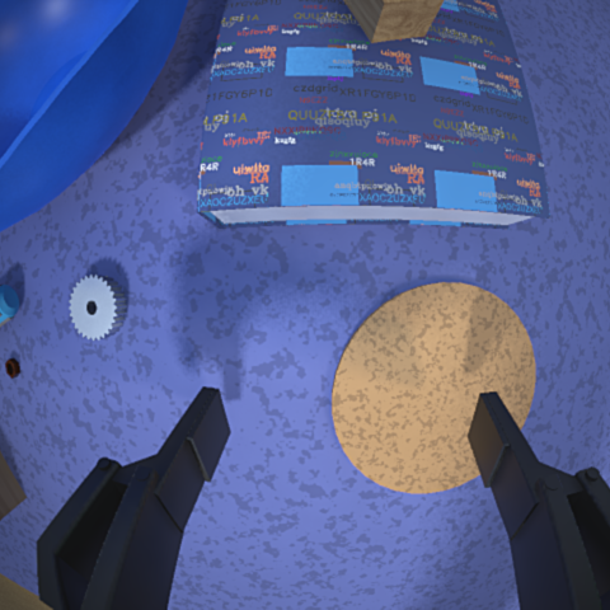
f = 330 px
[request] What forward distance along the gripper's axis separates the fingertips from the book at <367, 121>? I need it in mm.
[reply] 30 mm
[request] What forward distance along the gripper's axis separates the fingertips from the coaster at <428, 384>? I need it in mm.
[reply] 26 mm
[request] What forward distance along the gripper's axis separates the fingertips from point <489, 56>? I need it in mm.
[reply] 54 mm
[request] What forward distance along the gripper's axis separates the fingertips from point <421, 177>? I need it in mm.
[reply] 25 mm
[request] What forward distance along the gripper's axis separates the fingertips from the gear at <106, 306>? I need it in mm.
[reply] 11 mm
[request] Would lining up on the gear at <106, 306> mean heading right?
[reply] Nope
